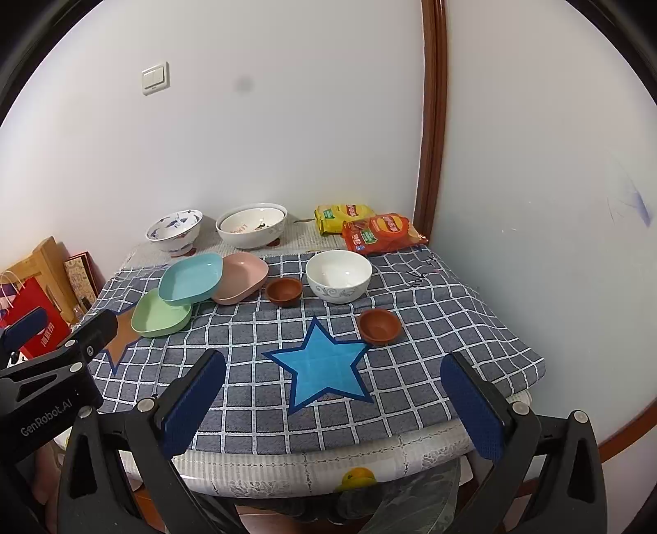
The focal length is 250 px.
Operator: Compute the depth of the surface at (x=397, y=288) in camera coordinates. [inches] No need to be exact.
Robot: 20 in
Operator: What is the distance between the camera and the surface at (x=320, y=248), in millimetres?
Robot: 635 mm
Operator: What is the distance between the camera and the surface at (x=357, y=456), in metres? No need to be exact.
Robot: 0.26 m
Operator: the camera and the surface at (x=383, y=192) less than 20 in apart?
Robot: no
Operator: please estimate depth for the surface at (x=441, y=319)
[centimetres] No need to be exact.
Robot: 44 cm
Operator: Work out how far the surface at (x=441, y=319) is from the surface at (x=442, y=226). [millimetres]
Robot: 425 mm
